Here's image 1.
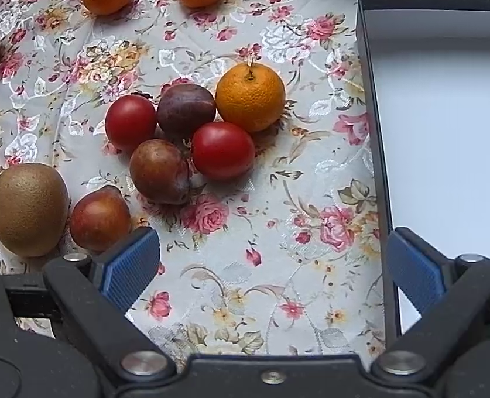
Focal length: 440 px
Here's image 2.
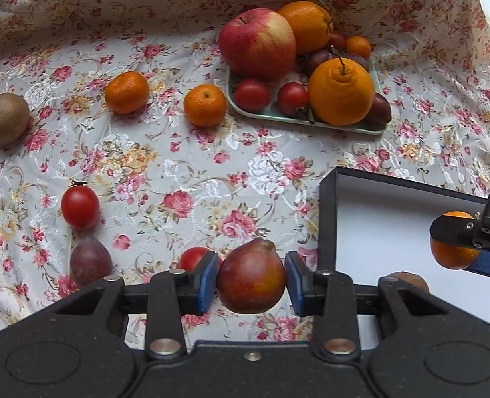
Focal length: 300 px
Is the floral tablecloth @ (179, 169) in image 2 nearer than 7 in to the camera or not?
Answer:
no
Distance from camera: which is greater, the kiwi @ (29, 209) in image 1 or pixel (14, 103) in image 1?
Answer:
Pixel (14, 103) in image 1 is further.
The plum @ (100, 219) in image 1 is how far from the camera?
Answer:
9.3 in or so.
